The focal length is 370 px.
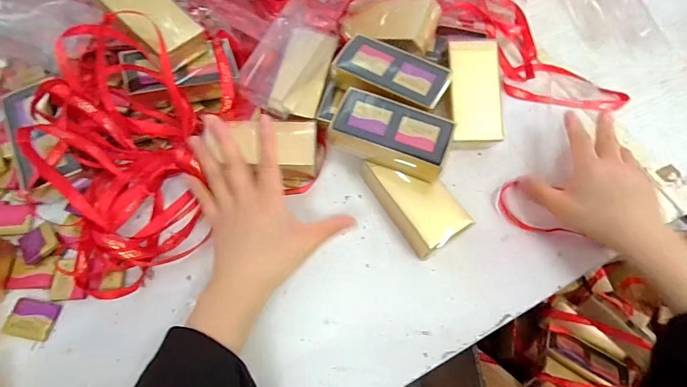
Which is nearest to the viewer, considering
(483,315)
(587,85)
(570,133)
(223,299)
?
(223,299)

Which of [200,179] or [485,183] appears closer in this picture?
[200,179]

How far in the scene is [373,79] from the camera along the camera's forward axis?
0.388 meters

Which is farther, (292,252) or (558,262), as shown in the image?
(558,262)

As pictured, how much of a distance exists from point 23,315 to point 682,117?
75.9 cm

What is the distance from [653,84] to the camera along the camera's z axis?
484 mm

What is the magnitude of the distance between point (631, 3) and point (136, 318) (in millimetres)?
759

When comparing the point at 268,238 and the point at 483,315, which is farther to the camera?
the point at 483,315

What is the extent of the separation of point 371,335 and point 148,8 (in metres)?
0.426

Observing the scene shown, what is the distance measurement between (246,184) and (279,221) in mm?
45

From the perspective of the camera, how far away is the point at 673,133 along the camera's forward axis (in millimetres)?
451

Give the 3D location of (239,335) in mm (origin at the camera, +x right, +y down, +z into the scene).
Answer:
(-84, 115, 299)

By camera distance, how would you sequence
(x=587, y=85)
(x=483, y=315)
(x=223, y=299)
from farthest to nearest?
1. (x=587, y=85)
2. (x=483, y=315)
3. (x=223, y=299)

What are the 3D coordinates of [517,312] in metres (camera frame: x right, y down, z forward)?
(0.168, 0.115, 0.355)

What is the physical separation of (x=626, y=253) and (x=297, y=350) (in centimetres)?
30.6

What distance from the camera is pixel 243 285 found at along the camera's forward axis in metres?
0.308

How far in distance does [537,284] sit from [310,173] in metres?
0.257

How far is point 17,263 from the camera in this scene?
358mm

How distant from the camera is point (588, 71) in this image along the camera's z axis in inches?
19.16

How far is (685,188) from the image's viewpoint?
415mm

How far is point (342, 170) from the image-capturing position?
1.356 feet

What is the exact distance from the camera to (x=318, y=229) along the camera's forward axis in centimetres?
33.5

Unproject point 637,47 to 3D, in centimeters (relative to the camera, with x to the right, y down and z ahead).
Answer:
(40.8, -20.3, 50.8)
